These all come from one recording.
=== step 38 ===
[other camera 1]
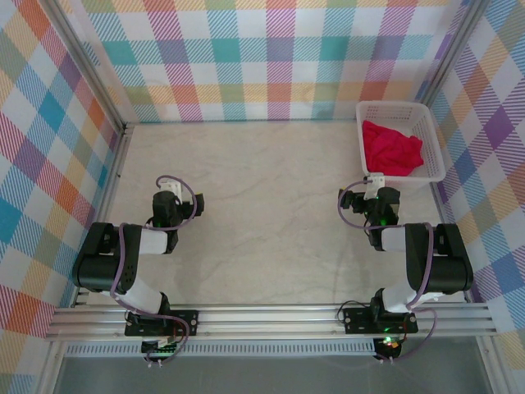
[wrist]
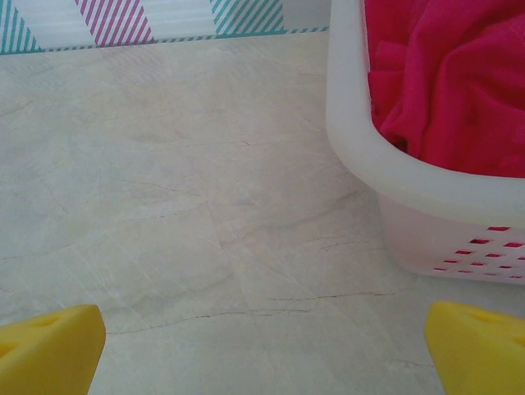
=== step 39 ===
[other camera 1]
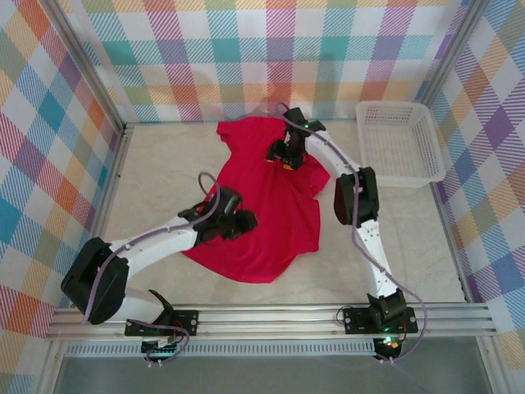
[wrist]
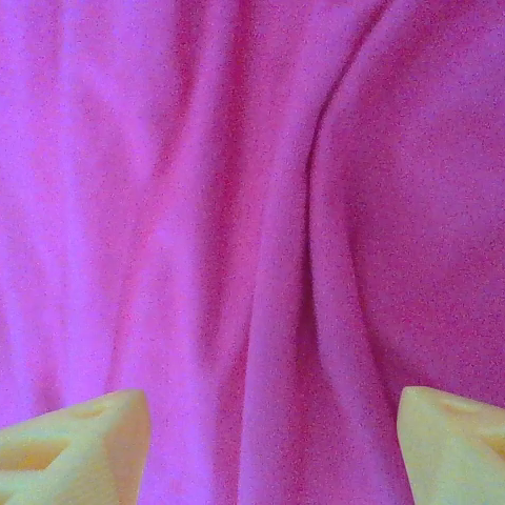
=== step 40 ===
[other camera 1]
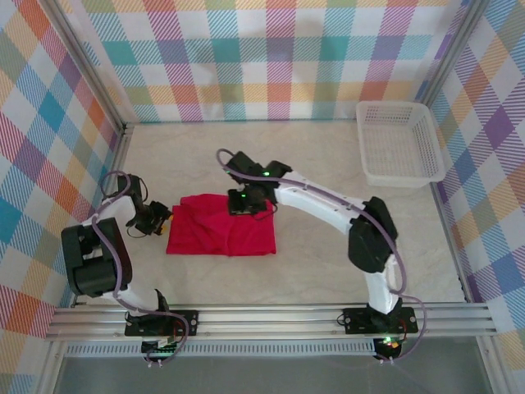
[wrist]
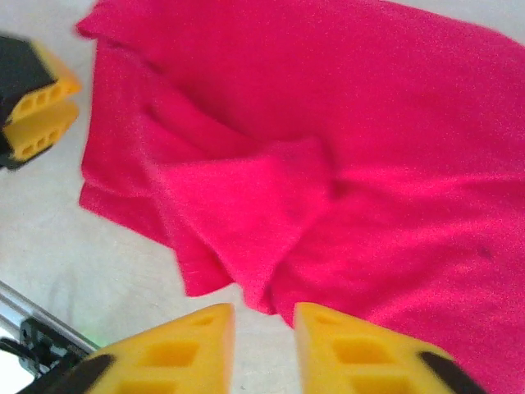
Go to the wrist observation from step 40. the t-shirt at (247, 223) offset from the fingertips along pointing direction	8.4 cm
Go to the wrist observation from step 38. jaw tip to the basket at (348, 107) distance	6.8 cm
